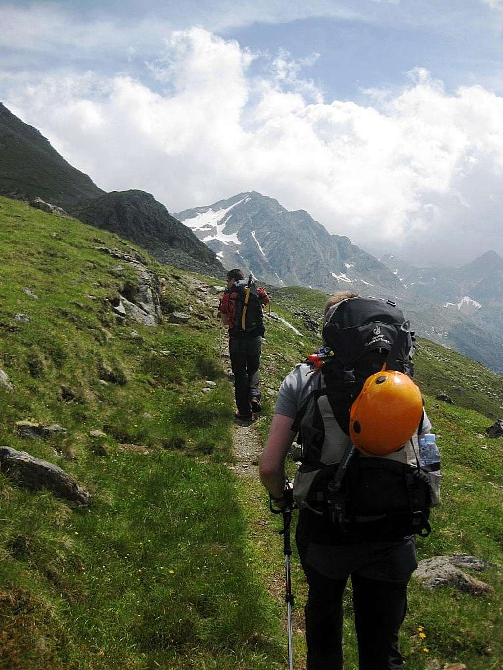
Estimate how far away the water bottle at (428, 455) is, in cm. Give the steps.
Edge pixels: (428, 433), (430, 472)
Real span ≈ 34.7 cm
Span in the image = √((430 − 428)² + (472 − 433)²) = 39 px
Focal length ≈ 440 px
Depth = focal length × real span ÷ span in the image = 440 × 34.7 ÷ 39 = 391.5 cm
